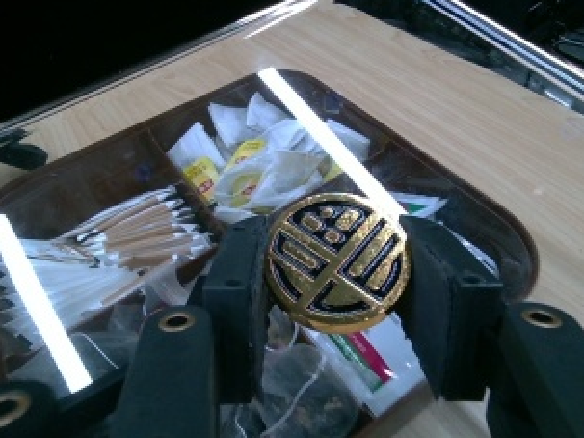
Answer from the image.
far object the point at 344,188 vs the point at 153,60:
The point at 153,60.
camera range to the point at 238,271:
0.078 metres.
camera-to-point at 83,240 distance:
0.268 metres.
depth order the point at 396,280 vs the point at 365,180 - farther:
The point at 365,180.
